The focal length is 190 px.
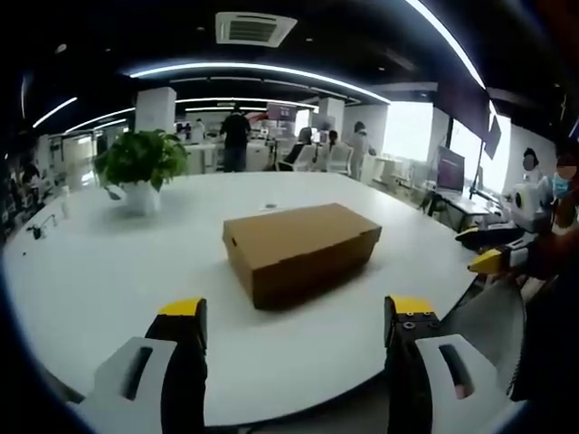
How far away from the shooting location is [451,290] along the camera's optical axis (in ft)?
1.041

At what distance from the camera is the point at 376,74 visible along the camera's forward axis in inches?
136.89

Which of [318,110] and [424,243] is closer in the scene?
[424,243]

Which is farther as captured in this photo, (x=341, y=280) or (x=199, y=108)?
(x=199, y=108)

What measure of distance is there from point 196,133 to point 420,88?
606.0 centimetres

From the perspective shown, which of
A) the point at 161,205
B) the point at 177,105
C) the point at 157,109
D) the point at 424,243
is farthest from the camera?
the point at 177,105

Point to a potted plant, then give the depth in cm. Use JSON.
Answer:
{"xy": [141, 167], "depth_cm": 42.1}

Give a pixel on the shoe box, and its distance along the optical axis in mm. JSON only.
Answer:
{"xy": [301, 250], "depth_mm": 291}

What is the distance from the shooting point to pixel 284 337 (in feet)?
0.777

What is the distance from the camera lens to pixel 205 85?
4.323 m

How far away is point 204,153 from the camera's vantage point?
300.8cm

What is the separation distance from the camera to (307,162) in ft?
9.846

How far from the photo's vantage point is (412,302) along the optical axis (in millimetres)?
91

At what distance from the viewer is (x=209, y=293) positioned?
0.294 m

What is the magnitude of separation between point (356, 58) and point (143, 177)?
4550 millimetres

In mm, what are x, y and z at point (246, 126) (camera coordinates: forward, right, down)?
(2675, -779, -1388)

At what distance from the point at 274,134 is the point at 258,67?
1.901 metres

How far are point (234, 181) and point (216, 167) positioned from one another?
2389 mm

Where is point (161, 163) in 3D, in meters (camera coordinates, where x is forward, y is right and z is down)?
(0.488, -0.436, -0.168)
